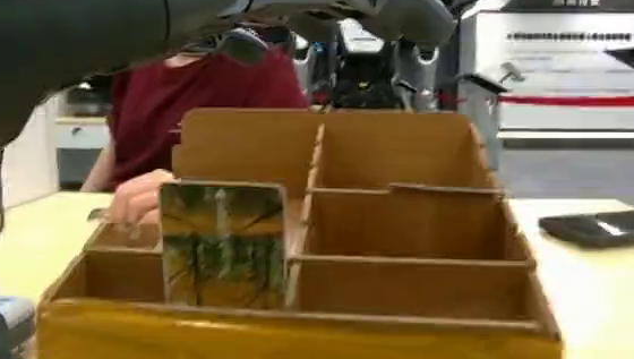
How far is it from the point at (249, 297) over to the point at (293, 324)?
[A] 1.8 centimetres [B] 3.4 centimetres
B

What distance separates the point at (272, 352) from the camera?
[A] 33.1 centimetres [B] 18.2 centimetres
B

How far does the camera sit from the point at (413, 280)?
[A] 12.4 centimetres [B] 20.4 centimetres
B

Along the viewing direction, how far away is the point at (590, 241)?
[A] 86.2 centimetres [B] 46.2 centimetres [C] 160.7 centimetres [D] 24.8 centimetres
B

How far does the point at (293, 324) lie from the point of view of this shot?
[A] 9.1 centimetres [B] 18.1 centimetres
B

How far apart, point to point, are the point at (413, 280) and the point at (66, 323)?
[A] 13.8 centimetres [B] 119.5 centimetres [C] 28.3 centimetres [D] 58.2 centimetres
A

